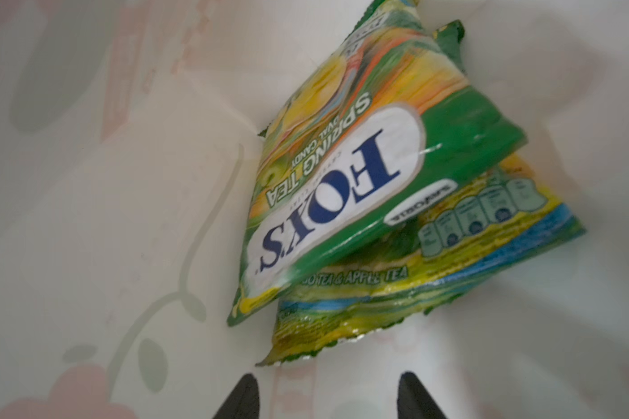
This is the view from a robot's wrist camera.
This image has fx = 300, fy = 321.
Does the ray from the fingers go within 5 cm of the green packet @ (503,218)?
No.
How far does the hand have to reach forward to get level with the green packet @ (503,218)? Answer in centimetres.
~2.4 cm.
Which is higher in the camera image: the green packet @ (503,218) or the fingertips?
The green packet @ (503,218).
